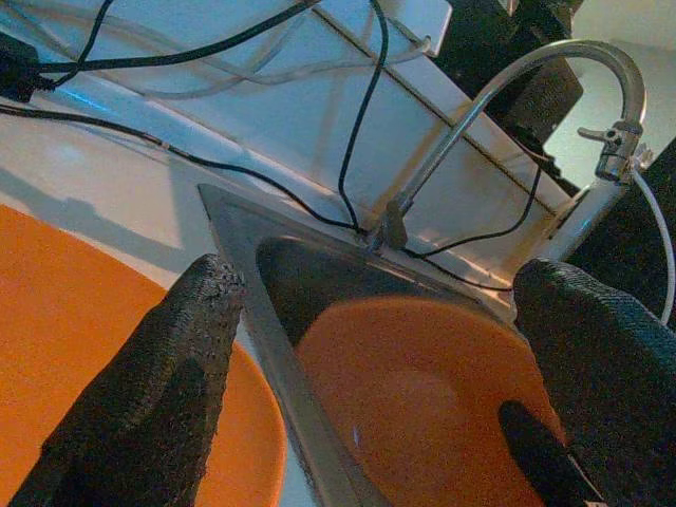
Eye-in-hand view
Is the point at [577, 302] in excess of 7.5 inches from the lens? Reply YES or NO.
NO

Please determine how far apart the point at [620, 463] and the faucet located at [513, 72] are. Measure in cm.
50.3

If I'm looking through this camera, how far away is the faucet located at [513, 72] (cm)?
48.1

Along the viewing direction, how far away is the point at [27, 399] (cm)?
14.5

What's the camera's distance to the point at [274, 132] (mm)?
476

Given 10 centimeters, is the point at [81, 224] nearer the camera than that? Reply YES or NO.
NO

